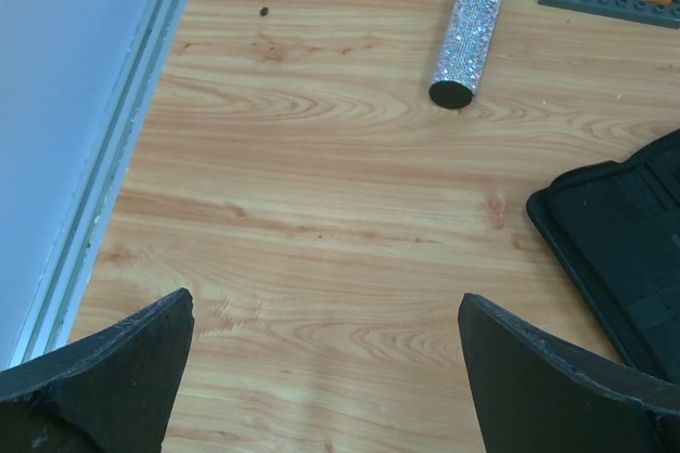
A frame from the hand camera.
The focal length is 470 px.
How much reach is still needed along the approach axis to get level with the glittery grey cylinder? -> 0.313 m
What's the camera's distance to the black case seen at [657, 222]? -> 0.352 m
What lateral offset do the fingertips have to make up to be aligned with the black case seen at [657, 222]? -> right: 0.250 m
